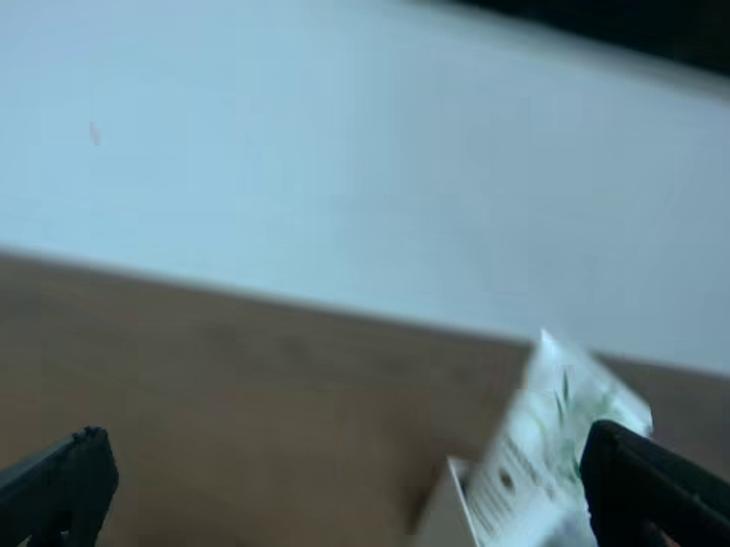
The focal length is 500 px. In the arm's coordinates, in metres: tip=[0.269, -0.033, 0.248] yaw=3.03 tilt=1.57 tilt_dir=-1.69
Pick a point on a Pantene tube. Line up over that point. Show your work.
Pantene tube: pixel (523, 494)
Where the gripper would land: below the image
Gap right in the image ≈ 0.140 m
Gap up in the image ≈ 0.118 m
Image right, in the arm's axes = (cos(yaw), sin(yaw)) = (cos(3.03), sin(3.03)) = (-0.994, 0.111)
Image up, in the arm's axes = (-sin(yaw), cos(yaw)) = (-0.111, -0.994)
Move = gap right × image right + gap up × image up = 0.140 × (-0.994, 0.111) + 0.118 × (-0.111, -0.994) = (-0.152, -0.102) m
New position = tip + move = (0.269, -0.033) + (-0.152, -0.102) = (0.117, -0.135) m
Length of the move = √((-0.152)² + (-0.102)²) = 0.183 m
Already lined up (within 0.02 m)? 0.183 ≥ 0.02, so no
